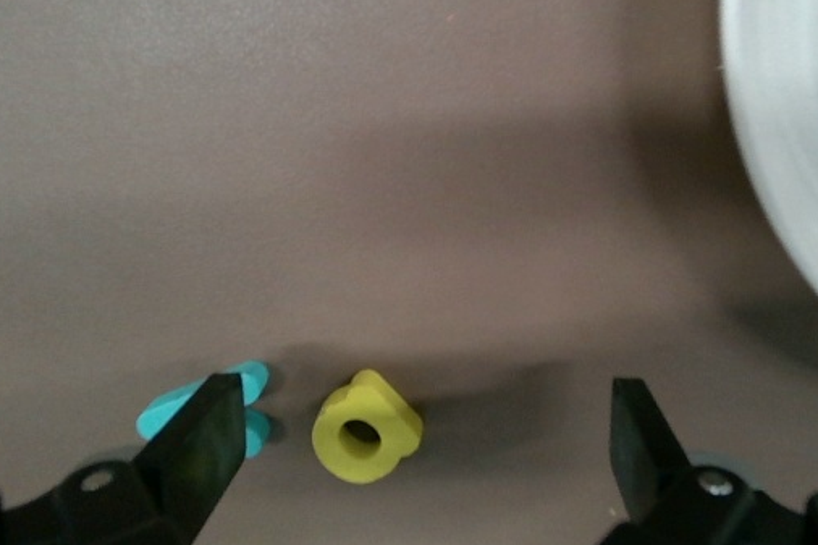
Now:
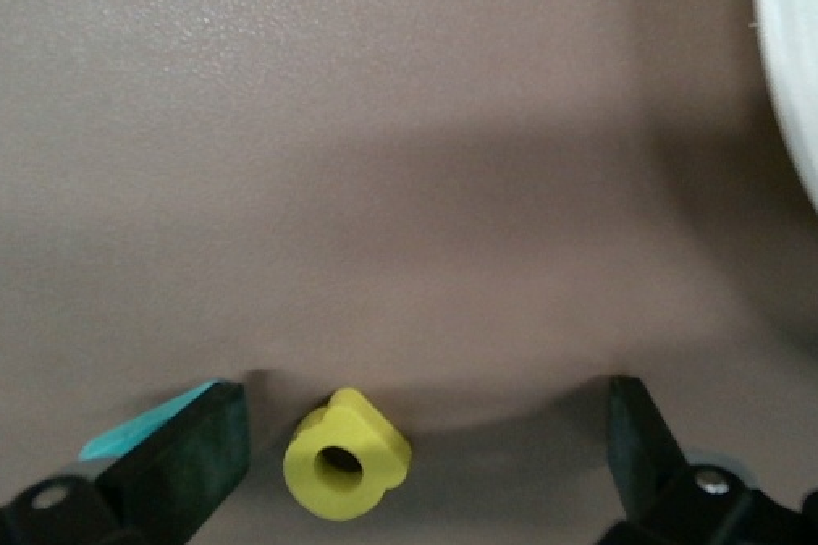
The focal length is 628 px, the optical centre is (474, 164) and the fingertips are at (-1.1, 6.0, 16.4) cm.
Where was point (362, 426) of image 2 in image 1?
[381, 403]
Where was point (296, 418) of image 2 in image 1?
[322, 395]
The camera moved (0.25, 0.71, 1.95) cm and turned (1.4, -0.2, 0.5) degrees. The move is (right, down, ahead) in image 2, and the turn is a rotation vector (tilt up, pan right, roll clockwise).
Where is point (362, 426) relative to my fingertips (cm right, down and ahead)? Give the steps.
Match in image 1: (381, 403)
Lens distortion: small
Corrected for the turn = (381, 403) rotated by (-1.4, 0.2, -0.5) degrees = (385, 421)
Parallax in x = 385 - 362 = 23 px
Pixels from centre = 385 - 474 = -89 px
Depth = (focal length · move right - pixels from centre · move ahead) / parallax = (628 · 0.25 - (-89) · 1.95) / 23 = (157 - (-173.55)) / 23 = 330.55 / 23 = 14.4 cm
Right of the camera = (x - centre x) · depth / focal length = (362 - 474) · 14.4 / 628 = -2.6 cm
Down from the camera = (y - centre y) · depth / focal length = (426 - 164) · 14.4 / 628 = 6.0 cm
From the fingertips = (right, down, depth) - fingertips = (-2.6, 6.0, 14.4) - (-1.1, 6.0, 16.4) = (-1.5, 0.0, -2.0) cm
Between the fingers? yes
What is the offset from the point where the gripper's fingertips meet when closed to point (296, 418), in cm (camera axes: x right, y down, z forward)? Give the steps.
Match in image 1: (322, 395)
Lens distortion: small
Corrected for the turn = (322, 395) rotated by (-1.4, 0.2, -0.5) degrees = (325, 414)
Parallax in x = 325 - 296 = 29 px
Pixels from centre = 325 - 474 = -149 px
Depth = (focal length · move right - pixels from centre · move ahead) / parallax = (628 · 0.25 - (-149) · 1.95) / 29 = (157 - (-290.55)) / 29 = 447.55 / 29 = 15.4 cm
Right of the camera = (x - centre x) · depth / focal length = (296 - 474) · 15.4 / 628 = -4.4 cm
Down from the camera = (y - centre y) · depth / focal length = (418 - 164) · 15.4 / 628 = 6.2 cm
From the fingertips = (right, down, depth) - fingertips = (-4.4, 6.2, 15.4) - (-1.1, 6.0, 16.4) = (-3.3, 0.2, -1.0) cm
Between the fingers? maybe
